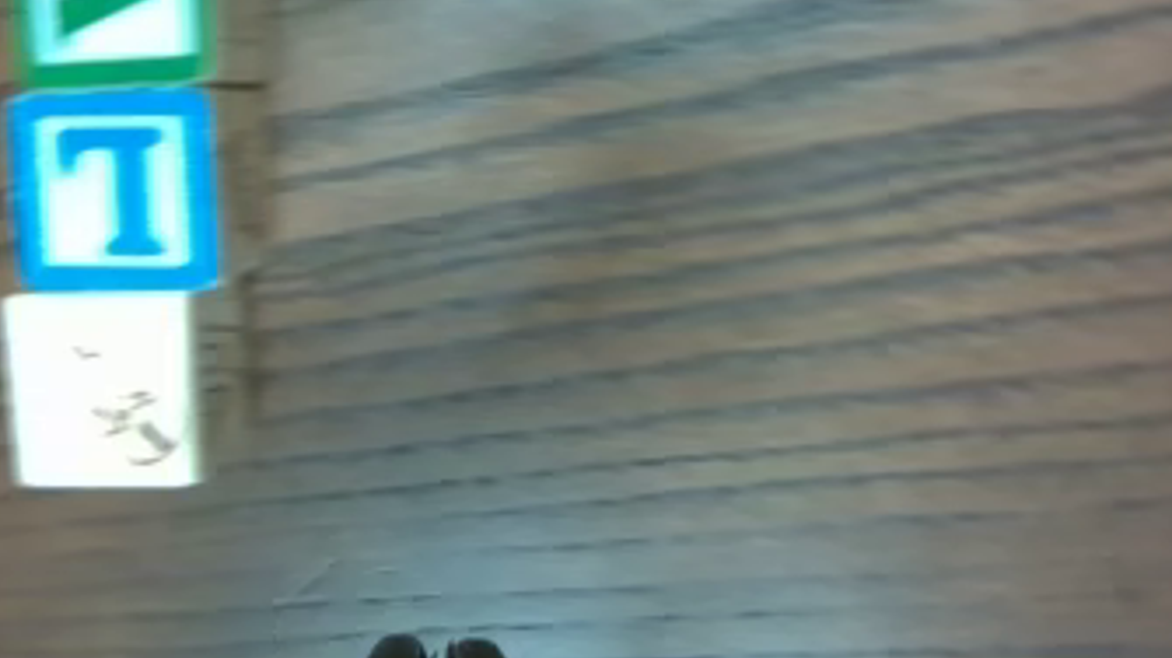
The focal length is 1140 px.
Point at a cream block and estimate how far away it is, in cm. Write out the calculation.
Pixel: (99, 390)
Edges: (97, 295), (104, 488)
Size in the image = sqrt((104 - 97)**2 + (488 - 295)**2) = 193 px
Physical size ~ 3.0 cm
Distance from the camera = focal length * physical size / size in the image = 1140 * 3.0 / 193 = 17.7 cm
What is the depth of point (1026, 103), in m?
0.176
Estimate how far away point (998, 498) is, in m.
0.187
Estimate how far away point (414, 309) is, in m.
0.195
